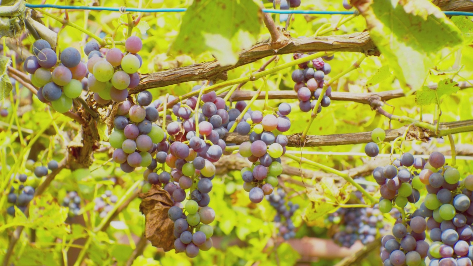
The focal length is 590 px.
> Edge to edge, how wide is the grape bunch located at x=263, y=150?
4.7 cm
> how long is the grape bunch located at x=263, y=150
10.6 cm
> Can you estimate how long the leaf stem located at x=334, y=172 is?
12.5 cm
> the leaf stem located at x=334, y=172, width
0.4 cm
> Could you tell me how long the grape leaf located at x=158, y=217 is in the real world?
7.0 cm
